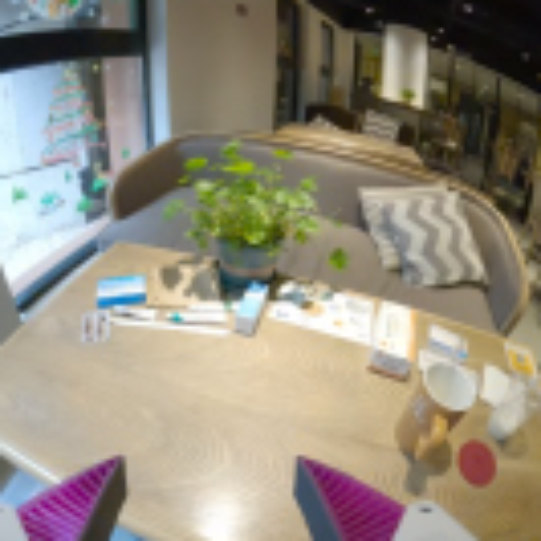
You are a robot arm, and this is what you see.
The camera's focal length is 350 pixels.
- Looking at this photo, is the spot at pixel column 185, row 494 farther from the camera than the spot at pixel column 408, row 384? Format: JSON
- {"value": false}
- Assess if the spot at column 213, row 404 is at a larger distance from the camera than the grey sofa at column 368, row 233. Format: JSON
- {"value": false}
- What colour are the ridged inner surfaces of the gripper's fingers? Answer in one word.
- Purple
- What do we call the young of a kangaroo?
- A young kangaroo is called a joey.
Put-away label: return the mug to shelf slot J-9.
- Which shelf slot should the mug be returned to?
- Shelf slot J-9
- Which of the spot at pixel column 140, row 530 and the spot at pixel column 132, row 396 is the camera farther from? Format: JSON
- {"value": "spot at pixel column 132, row 396"}
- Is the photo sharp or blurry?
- The photo is blurry, with fine details and printed text hard to make out.
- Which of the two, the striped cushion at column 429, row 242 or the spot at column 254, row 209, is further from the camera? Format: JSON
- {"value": "striped cushion"}
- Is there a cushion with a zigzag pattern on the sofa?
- Yes, a cushion with a zigzag pattern rests on the sofa.
